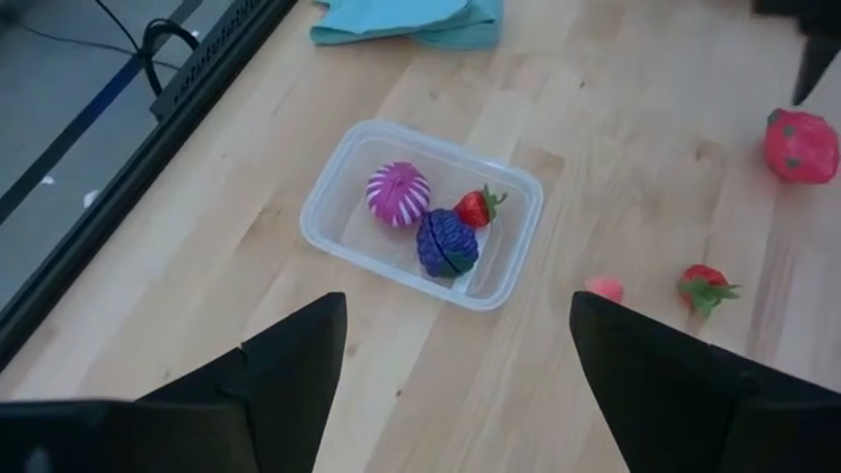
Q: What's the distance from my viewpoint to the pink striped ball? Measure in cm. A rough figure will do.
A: 35
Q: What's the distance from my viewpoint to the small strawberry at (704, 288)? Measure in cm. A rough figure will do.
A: 33
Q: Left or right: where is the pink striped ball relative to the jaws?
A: left
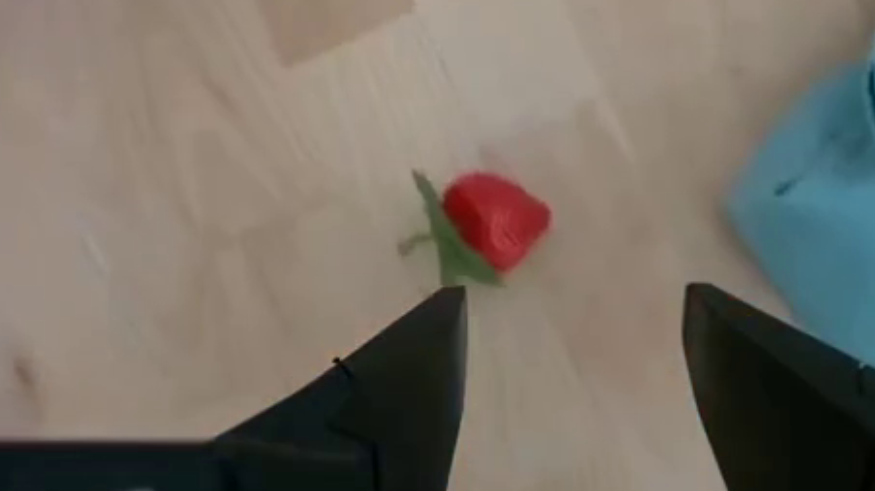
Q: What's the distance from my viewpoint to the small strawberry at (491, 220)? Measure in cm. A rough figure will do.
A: 18
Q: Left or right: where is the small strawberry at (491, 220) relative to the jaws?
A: left
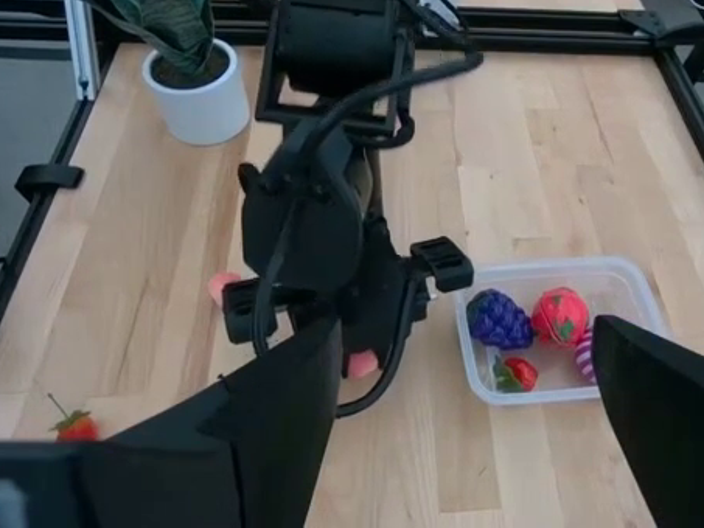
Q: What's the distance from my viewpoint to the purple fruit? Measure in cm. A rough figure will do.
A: 42
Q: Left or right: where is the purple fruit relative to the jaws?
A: right
